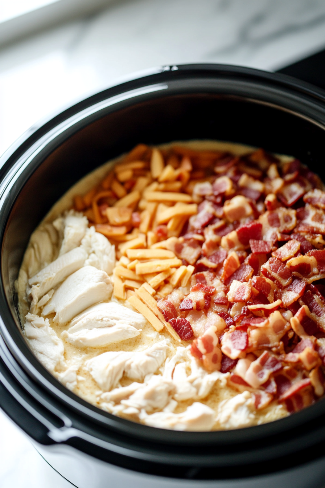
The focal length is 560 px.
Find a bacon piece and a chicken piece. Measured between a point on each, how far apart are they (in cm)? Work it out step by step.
Bacon piece: pixel (208, 349), depth ≈ 38.3 cm
Chicken piece: pixel (103, 326), depth ≈ 40.3 cm
Difference across the image ≈ 7.5 cm
Depth difference = 40.3 - 38.3 = 2.0 cm
Total distance = sqrt(difference across the image^2 + depth difference^2) = sqrt(7.5^2 + 2.0^2) = 7.8 cm
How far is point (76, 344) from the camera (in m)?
0.399
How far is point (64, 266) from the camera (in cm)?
43.0
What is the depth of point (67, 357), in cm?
39.5
